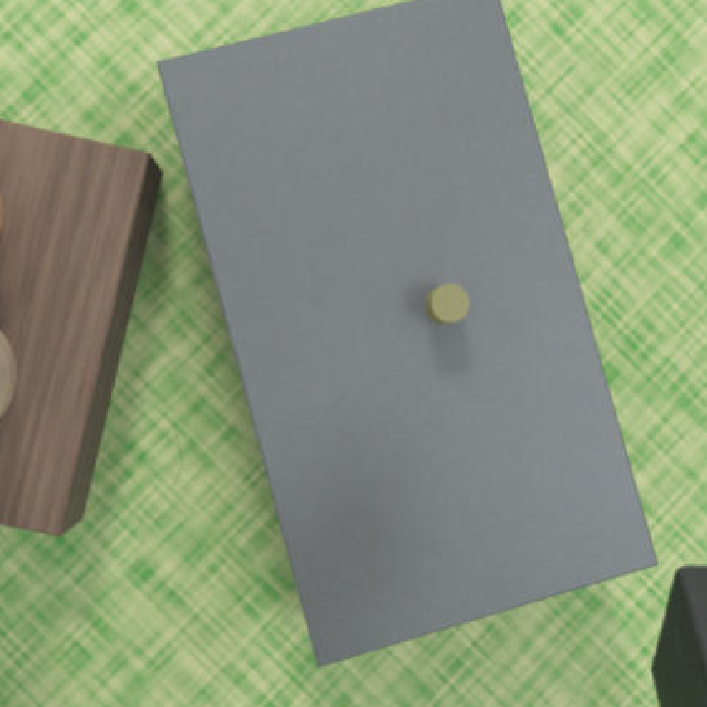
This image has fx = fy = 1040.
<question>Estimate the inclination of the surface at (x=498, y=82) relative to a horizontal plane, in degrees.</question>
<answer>0°</answer>
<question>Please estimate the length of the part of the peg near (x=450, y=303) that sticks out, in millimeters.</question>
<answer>10 millimeters</answer>
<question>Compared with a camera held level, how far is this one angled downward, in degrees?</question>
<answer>87°</answer>
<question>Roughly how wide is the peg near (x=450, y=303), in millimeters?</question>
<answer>7 millimeters</answer>
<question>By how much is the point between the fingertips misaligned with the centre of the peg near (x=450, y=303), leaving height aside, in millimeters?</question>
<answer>50 millimeters</answer>
